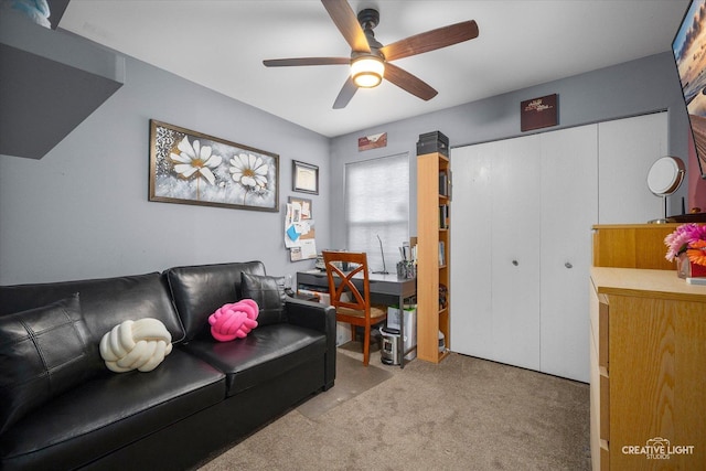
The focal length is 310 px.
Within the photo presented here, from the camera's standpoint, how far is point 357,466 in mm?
1575

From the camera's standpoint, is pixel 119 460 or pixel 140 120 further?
pixel 140 120

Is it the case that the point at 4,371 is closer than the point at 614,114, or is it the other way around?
the point at 4,371

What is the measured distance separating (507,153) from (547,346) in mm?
1753

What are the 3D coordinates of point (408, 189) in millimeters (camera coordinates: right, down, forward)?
(631, -525, 3473)

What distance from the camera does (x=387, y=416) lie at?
2012mm

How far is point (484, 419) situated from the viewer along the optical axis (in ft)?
6.51

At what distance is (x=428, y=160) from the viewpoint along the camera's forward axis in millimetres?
2939

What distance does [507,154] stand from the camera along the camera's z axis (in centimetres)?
285

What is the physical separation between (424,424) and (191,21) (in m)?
2.91

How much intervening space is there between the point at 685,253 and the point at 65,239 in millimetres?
3154

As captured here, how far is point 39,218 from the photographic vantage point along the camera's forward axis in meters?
1.89

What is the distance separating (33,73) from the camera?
0.46m

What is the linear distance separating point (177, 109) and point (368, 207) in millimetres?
2188

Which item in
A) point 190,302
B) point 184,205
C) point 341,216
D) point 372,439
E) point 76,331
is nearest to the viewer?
point 76,331

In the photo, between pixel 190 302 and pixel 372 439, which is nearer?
pixel 372 439

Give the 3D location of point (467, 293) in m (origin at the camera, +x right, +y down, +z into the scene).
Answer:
(1.15, 0.59, 3.08)

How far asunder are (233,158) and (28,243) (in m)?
1.54

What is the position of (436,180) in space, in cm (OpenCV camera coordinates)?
(79, -52, 289)

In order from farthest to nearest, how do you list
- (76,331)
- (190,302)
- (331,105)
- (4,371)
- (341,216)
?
(341,216) → (331,105) → (190,302) → (76,331) → (4,371)

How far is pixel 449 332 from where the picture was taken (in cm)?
317

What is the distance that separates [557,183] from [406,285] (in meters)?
1.56

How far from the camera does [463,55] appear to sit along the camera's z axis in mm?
2248
